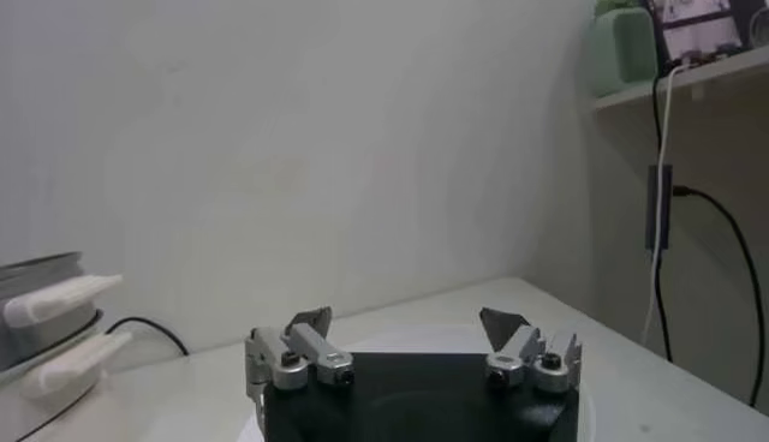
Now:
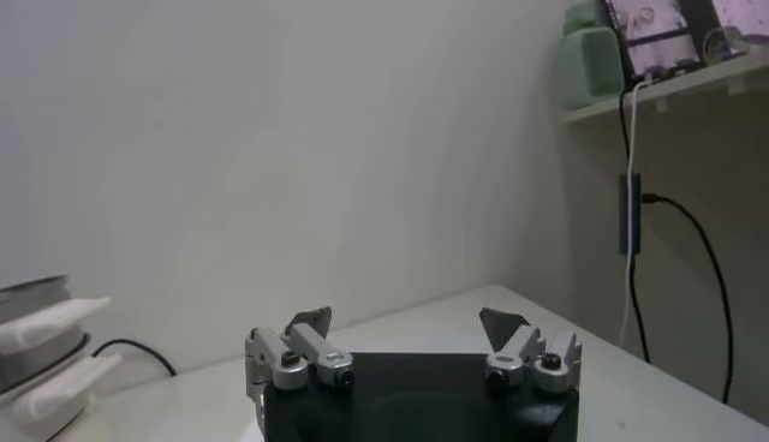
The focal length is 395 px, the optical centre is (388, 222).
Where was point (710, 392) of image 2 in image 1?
[735, 392]
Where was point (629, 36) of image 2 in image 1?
[665, 18]
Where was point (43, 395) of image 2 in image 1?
[53, 370]
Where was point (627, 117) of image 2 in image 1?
[661, 104]
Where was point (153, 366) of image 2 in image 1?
[165, 345]
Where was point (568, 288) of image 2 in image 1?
[588, 283]
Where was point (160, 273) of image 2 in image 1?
[174, 253]
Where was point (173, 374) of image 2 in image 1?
[185, 353]
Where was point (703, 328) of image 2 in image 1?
[731, 329]
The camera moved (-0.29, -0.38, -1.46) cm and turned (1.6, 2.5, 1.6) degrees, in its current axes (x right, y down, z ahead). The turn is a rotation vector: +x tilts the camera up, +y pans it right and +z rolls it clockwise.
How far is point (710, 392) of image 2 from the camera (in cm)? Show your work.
Same point in image 1: (735, 392)
Lens distortion: small
With the camera's turn undone = (735, 392) rotated by (-1.6, -2.5, -1.6) degrees = (714, 389)
Disparity in x = 714 − 710 = 4 px, too small to triangulate
Estimated depth ≈ 87.3 cm
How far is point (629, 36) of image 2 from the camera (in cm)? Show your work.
Same point in image 1: (665, 18)
Lens distortion: small
With the camera's turn undone = (665, 18) rotated by (-1.6, -2.5, -1.6) degrees = (631, 30)
Disparity in y = 30 − 36 = -6 px, too small to triangulate
Estimated depth ≈ 75.1 cm
